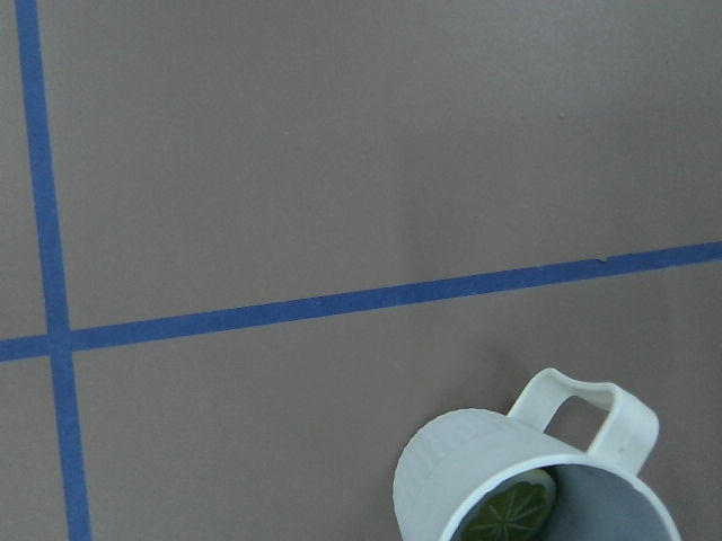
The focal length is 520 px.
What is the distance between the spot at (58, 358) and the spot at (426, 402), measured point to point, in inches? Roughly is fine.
7
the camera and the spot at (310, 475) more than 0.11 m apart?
yes
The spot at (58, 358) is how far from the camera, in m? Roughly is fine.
0.24
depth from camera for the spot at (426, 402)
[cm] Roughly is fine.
26
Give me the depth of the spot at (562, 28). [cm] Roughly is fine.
28
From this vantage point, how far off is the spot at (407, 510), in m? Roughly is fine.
0.21
